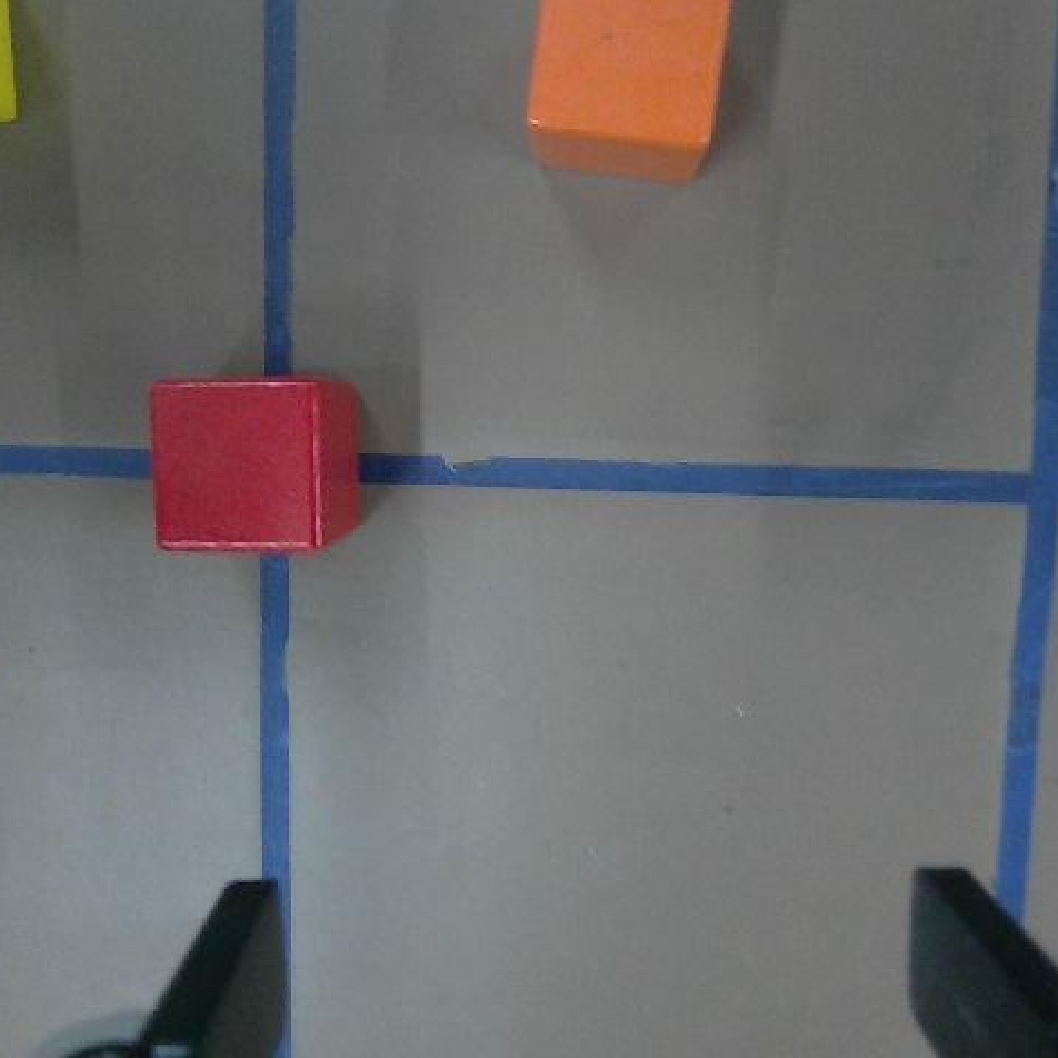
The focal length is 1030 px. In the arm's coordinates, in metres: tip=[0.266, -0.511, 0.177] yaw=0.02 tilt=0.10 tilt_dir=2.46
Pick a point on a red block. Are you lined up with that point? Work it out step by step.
Red block: at (254, 452)
Where the gripper would land: (593, 672)
Gap right in the image ≈ -0.094 m
Gap up in the image ≈ 0.074 m
Image right, in the arm's axes = (cos(yaw), sin(yaw)) = (cos(0.02), sin(0.02)) = (1.000, 0.020)
Image up, in the arm's axes = (-sin(yaw), cos(yaw)) = (-0.020, 1.000)
Move = gap right × image right + gap up × image up = -0.094 × (1.000, 0.020) + 0.074 × (-0.020, 1.000) = (-0.095, 0.072) m
Target = tip + move = (0.266, -0.511) + (-0.095, 0.072) = (0.171, -0.439) m
Distance to move = √((-0.095)² + 0.072²) = 0.119 m
Lined up (within 0.02 m)? 0.119 ≥ 0.02, so no
